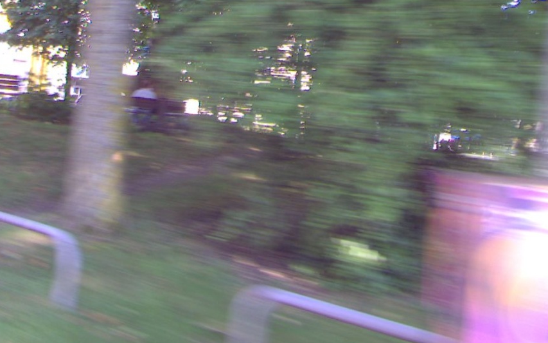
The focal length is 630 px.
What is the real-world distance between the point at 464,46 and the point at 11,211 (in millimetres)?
5063

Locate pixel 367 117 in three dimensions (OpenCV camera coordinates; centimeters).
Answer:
(61, -34, 408)

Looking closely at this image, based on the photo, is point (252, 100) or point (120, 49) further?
point (120, 49)

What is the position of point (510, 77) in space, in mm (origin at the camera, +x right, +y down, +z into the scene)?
(1866, -716, 4943)

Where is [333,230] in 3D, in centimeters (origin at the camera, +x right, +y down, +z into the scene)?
(50, 47, 532)

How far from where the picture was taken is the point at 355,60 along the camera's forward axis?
4.20m

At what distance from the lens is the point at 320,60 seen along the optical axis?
4576 mm

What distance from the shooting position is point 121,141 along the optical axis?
5588mm

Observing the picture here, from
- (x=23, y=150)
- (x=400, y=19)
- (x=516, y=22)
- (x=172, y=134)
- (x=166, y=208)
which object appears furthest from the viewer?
(x=172, y=134)

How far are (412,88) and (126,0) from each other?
2663mm

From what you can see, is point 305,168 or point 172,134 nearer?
point 305,168

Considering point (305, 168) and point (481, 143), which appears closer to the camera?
point (481, 143)

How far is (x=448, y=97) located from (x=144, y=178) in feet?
20.2

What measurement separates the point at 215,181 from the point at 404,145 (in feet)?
17.7

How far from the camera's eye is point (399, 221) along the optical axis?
517cm

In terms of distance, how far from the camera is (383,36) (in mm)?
4382

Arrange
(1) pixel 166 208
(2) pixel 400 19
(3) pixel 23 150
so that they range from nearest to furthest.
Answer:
(2) pixel 400 19
(1) pixel 166 208
(3) pixel 23 150

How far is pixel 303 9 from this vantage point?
462 cm

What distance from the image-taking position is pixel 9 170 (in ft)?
28.6

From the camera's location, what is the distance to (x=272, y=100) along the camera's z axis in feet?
14.2

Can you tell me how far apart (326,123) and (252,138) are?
2.41 ft

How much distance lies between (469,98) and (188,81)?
2.02m

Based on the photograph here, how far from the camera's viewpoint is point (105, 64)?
5.46 m
